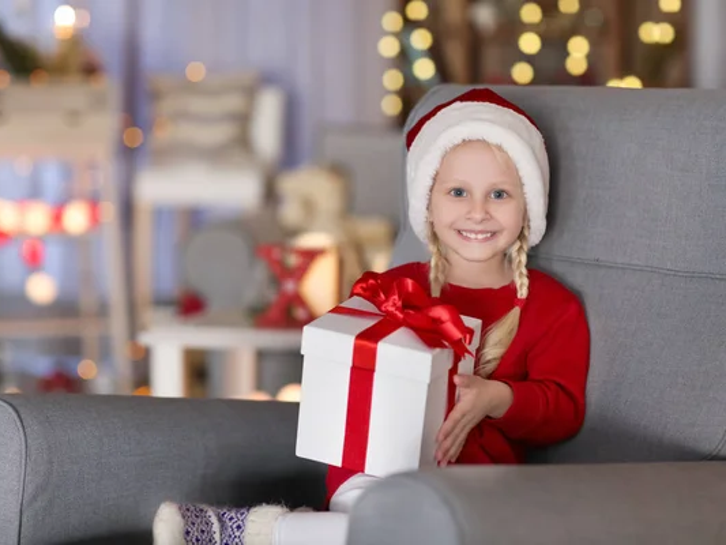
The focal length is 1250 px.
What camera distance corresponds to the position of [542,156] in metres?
1.54

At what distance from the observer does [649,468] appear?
4.06 feet

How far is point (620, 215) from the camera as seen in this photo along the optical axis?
5.14 feet

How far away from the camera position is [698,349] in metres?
1.46

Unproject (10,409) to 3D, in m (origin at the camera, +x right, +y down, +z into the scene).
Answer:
(-0.40, 0.15, 1.42)

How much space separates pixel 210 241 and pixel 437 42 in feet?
9.96

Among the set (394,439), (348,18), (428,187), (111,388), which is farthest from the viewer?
(348,18)

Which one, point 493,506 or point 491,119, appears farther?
point 491,119

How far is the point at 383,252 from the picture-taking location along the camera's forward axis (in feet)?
10.3

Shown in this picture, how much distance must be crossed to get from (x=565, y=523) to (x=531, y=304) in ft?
1.70

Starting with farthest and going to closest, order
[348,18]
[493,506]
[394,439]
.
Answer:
[348,18] > [394,439] > [493,506]

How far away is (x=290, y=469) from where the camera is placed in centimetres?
162

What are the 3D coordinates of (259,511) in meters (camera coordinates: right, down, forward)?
(-0.12, 0.27, 1.39)

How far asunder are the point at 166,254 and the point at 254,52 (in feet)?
3.24

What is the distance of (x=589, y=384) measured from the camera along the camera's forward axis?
60.9 inches

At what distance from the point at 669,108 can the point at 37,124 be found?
2951 millimetres

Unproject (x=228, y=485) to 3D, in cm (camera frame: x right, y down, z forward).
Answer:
(-17, 27, 157)

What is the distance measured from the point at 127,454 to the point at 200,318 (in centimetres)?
113

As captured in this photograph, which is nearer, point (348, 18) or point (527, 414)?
point (527, 414)

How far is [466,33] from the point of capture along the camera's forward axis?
568 cm

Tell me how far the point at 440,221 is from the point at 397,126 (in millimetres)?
4246

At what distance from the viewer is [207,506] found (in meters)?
1.44

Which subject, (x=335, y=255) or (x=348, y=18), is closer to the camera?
(x=335, y=255)
